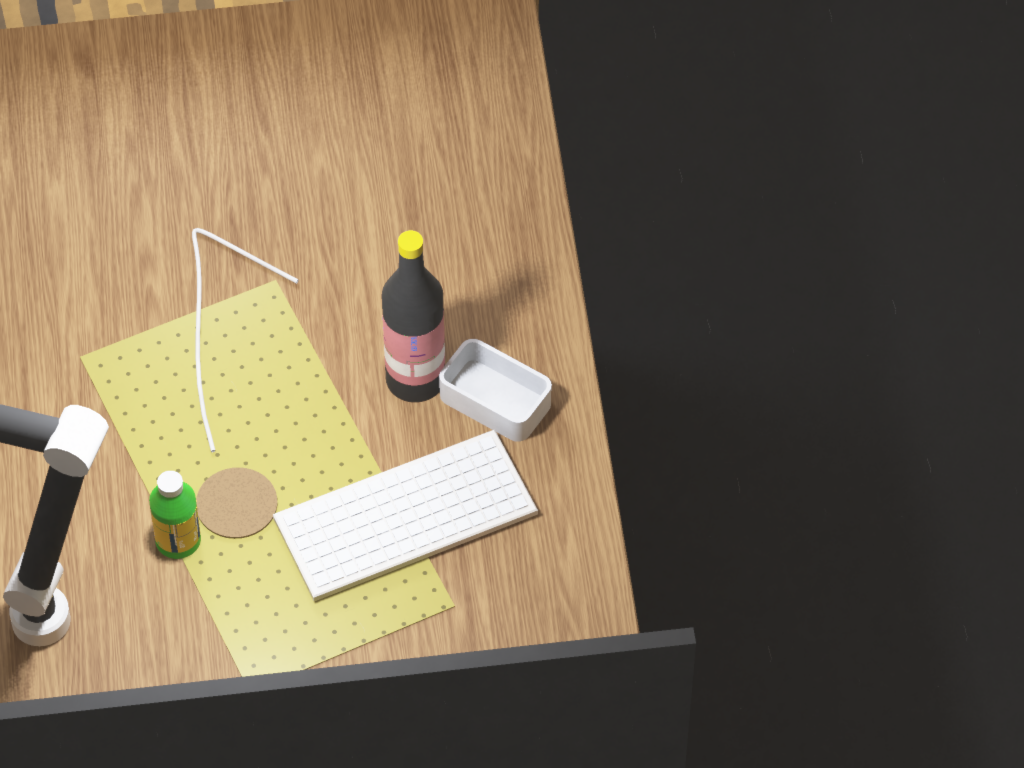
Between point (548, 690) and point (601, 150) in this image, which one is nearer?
point (548, 690)

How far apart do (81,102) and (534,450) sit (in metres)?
0.814

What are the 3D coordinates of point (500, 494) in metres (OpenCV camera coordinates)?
(-0.014, 0.137, 4.640)

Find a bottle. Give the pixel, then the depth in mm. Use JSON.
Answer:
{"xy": [174, 516], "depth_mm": 4528}

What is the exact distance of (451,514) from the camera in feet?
15.172

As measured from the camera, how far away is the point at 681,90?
6169 mm

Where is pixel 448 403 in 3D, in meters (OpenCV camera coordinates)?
(-0.080, 0.025, 4.730)

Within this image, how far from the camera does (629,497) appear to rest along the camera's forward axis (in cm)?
574.1

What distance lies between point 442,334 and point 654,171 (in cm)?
148.8

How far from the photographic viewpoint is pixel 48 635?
4.522 meters

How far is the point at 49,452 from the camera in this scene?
4.137 m

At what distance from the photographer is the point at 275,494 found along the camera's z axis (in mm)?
4655

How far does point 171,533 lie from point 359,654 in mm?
273

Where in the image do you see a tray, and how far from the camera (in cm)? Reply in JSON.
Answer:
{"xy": [495, 390], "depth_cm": 474.3}

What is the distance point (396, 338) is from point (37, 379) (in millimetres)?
481

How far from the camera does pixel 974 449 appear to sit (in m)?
5.789

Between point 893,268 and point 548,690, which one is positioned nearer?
point 548,690

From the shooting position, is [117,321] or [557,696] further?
[117,321]

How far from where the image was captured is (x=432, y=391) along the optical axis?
15.513ft
